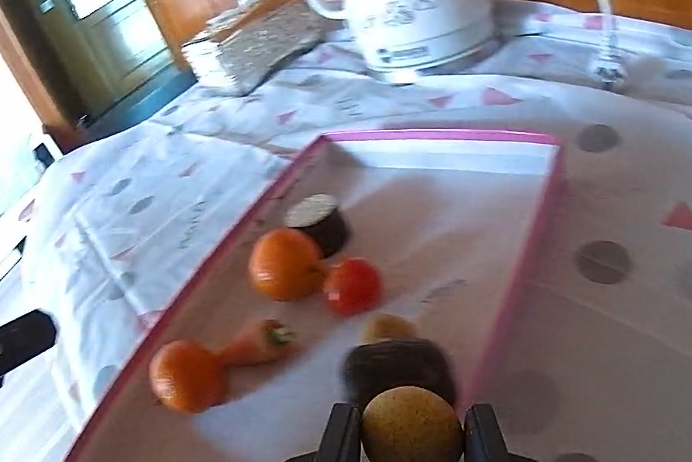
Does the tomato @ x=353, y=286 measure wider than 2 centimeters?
Yes.
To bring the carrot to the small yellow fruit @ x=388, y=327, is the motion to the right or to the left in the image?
Right.
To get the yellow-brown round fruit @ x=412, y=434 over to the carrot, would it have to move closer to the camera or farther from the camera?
Farther.
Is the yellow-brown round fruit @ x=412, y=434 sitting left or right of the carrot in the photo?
Right.
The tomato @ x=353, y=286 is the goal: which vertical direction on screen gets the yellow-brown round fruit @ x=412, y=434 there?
Up.
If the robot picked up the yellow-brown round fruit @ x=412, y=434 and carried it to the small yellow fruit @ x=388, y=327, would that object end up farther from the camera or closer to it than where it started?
Farther.
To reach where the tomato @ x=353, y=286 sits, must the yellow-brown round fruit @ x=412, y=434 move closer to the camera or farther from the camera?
Farther.
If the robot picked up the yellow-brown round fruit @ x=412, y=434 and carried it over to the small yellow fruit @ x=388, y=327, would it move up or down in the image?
Up.
